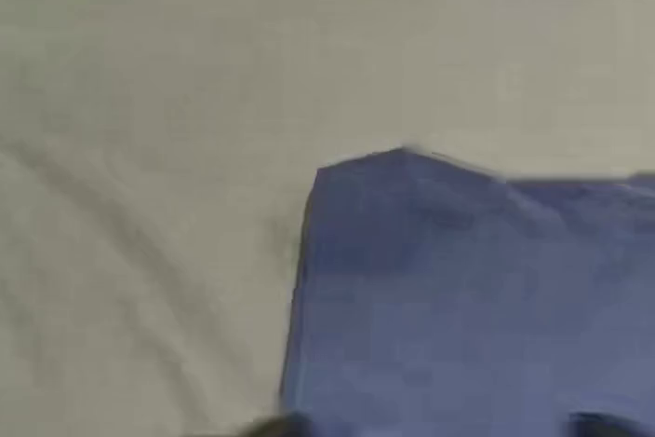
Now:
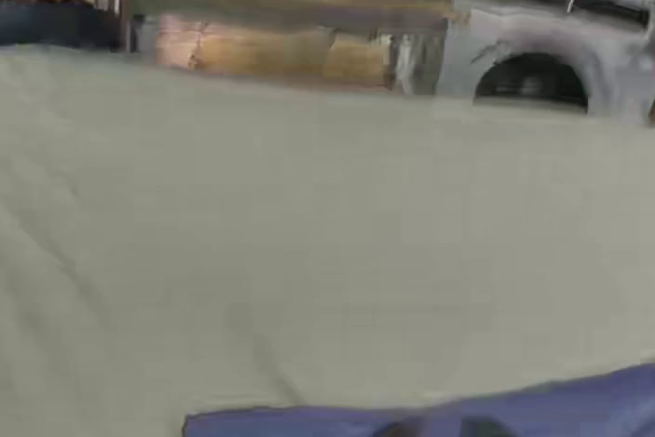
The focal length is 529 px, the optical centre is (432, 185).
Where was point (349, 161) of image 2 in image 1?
[381, 8]
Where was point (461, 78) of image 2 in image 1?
out of view
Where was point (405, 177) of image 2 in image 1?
[469, 24]
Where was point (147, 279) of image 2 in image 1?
[20, 249]
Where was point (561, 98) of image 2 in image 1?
out of view
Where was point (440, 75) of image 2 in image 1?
out of view
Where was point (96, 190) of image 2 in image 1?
out of view
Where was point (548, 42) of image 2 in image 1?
out of view
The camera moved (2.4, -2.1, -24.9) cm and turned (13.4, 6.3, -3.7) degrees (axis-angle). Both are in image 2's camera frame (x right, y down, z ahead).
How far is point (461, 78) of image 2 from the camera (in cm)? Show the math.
Match in image 1: out of view, so can't triangulate
Depth ≈ 145.5 cm
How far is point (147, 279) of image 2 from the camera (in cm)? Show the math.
Match in image 1: (20, 249)
Lens distortion: too large to triangulate
Depth ≈ 42.5 cm
